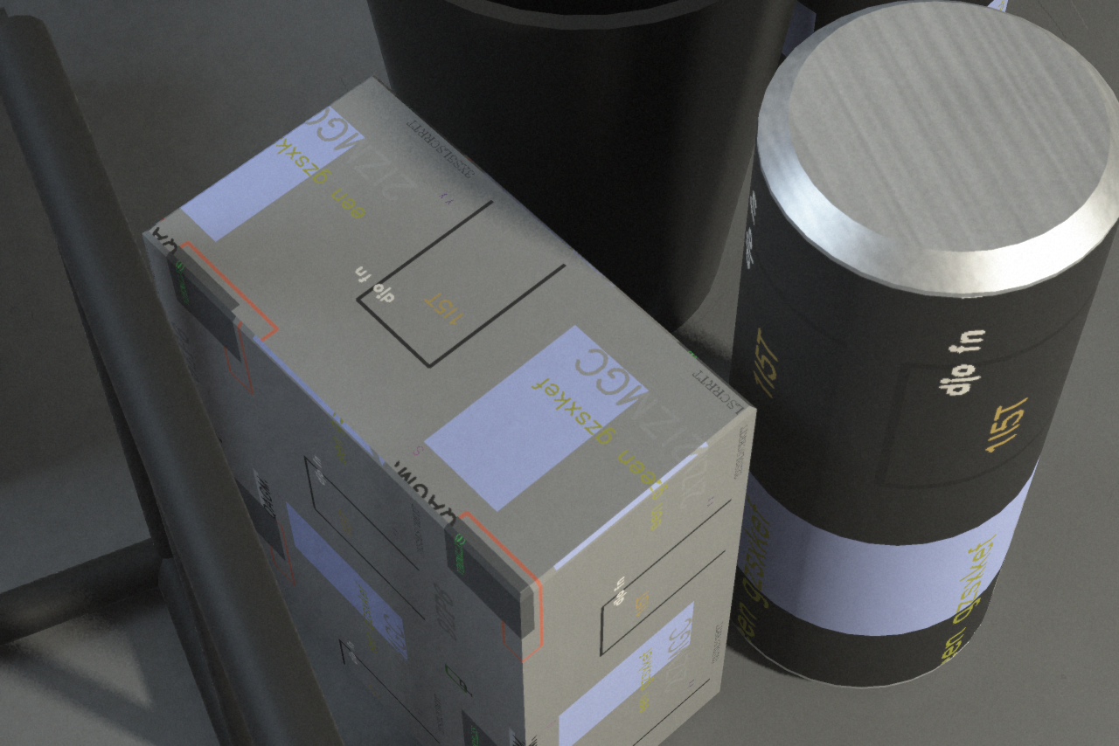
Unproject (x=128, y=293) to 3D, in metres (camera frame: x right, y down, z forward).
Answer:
(-0.052, -0.010, 0.277)

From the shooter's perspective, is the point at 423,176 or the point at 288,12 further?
the point at 288,12

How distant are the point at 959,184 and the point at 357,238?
0.094 m

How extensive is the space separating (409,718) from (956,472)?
0.115 m

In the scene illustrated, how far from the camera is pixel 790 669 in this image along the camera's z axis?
41.5 cm

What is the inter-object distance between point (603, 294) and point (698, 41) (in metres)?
0.049

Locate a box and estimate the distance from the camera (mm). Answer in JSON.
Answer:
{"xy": [459, 437], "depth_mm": 332}

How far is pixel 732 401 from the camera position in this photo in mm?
335

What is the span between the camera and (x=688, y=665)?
1.291ft

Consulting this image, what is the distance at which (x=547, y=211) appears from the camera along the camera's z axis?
40.7cm

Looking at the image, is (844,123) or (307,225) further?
(307,225)

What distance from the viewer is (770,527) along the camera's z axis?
15.01 inches

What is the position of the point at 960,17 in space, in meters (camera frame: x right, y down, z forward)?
(0.058, -0.051, 0.330)

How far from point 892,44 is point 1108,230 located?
41 mm

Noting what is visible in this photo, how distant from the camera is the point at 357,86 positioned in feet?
1.207

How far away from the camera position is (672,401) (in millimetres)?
335

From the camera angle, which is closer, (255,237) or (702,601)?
(255,237)

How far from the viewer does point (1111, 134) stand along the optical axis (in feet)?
1.045
